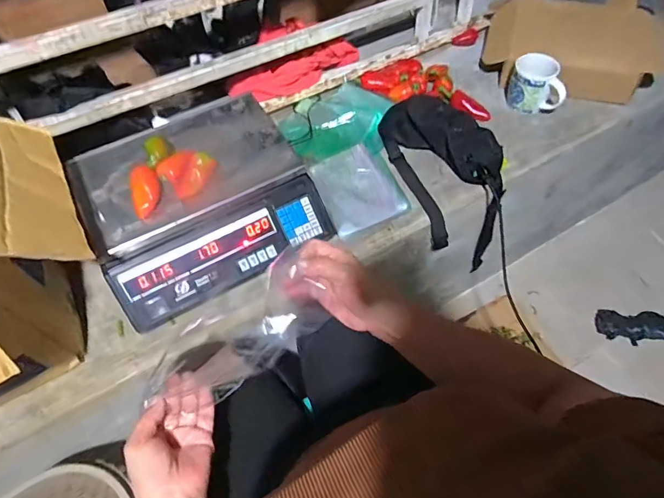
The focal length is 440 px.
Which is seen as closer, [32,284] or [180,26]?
[32,284]

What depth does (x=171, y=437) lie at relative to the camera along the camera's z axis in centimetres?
44.2

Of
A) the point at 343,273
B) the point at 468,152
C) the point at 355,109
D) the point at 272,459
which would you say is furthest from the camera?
the point at 355,109

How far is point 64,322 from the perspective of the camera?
2.019 ft

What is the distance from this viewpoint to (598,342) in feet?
3.406

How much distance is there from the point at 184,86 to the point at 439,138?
0.459 meters

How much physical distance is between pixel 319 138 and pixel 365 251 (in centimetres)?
26.6

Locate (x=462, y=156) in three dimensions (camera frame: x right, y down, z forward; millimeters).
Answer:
(233, -164, 763)

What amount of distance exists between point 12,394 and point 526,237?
1.068 meters

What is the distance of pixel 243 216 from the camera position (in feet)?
2.215

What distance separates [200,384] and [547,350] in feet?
2.925

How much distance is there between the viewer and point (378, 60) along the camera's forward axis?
96.7 cm

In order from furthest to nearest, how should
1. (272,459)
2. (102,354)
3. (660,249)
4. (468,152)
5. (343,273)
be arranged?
1. (660,249)
2. (468,152)
3. (102,354)
4. (272,459)
5. (343,273)

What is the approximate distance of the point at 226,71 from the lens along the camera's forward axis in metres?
0.804

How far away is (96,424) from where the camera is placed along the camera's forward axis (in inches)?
24.53

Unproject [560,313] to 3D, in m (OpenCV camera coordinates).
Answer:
(0.577, 0.163, 1.073)

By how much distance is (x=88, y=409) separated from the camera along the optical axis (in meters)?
0.617

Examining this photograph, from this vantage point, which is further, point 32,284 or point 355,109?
point 355,109

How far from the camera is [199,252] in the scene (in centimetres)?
65.7

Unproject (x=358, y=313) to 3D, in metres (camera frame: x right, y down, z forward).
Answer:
(0.028, 0.066, 0.448)

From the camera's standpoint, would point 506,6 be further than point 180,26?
Yes

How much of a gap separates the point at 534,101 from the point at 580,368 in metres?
0.633

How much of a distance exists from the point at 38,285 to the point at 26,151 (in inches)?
7.39
